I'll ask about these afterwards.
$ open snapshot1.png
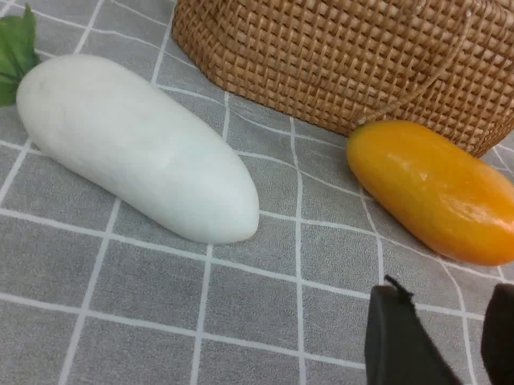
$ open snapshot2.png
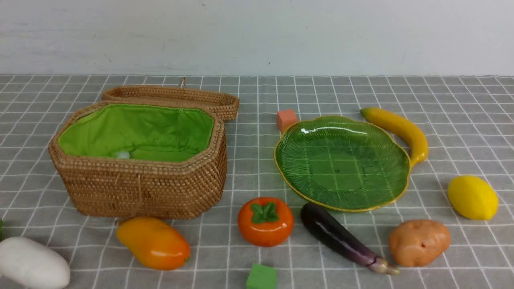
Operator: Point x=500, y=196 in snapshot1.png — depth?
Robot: roughly 26.5 centimeters
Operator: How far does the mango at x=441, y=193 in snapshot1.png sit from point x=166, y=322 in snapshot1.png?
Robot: roughly 15.9 centimeters
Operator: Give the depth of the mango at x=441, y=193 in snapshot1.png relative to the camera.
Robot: roughly 26.2 centimeters
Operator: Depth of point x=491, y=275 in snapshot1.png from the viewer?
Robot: roughly 30.9 centimeters
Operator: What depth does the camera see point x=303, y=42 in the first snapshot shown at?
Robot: roughly 29.6 centimeters
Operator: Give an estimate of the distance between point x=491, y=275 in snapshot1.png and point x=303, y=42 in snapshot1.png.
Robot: roughly 18.9 centimeters
